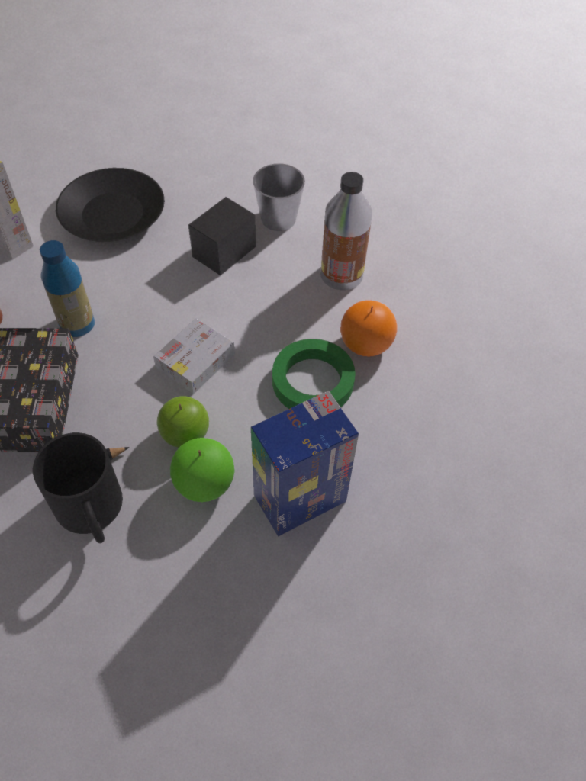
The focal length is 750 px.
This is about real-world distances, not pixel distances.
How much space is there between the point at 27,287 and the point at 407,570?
678 mm

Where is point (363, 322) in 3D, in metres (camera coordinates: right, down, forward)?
(0.094, -0.091, 0.997)

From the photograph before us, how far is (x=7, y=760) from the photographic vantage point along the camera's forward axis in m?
0.756

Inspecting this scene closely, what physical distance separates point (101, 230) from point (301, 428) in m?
0.570

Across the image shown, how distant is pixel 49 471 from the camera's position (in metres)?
0.878

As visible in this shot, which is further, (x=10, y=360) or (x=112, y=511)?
(x=10, y=360)

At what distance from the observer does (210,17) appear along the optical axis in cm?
152.2

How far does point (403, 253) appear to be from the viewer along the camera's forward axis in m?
1.163

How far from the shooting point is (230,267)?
113.6 cm

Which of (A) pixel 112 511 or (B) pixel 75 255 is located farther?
(B) pixel 75 255

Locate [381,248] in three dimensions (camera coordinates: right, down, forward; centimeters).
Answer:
(13.8, -22.1, 116.8)

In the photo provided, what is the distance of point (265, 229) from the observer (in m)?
1.186

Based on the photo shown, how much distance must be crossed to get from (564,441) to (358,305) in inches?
12.74

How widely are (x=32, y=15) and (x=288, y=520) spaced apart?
1.224 metres

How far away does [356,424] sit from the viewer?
98.7cm

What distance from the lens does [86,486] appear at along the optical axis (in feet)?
3.031
